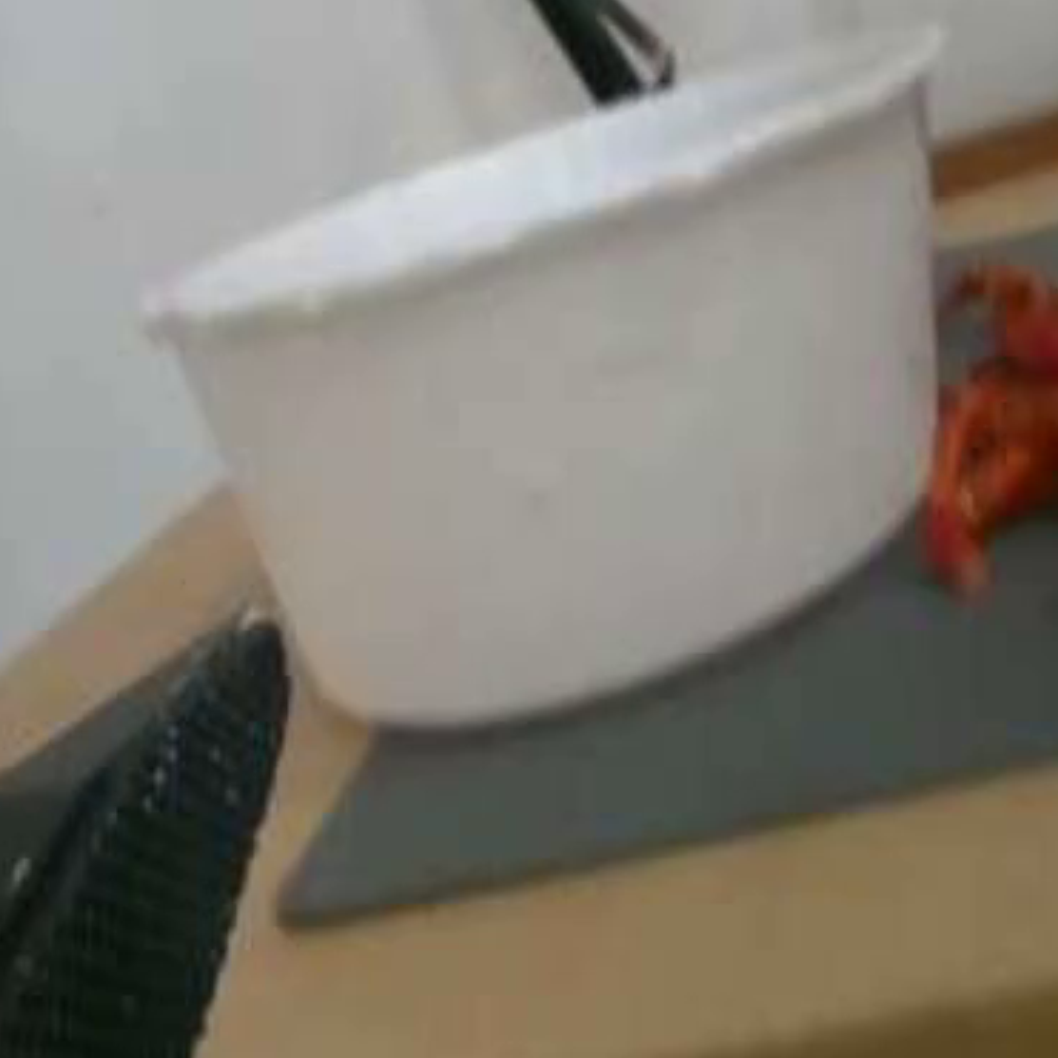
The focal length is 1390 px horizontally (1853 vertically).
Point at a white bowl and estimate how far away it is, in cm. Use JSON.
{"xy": [566, 403], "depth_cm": 30.2}
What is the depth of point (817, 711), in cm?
29.9
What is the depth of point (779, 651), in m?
0.329
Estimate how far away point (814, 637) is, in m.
0.329
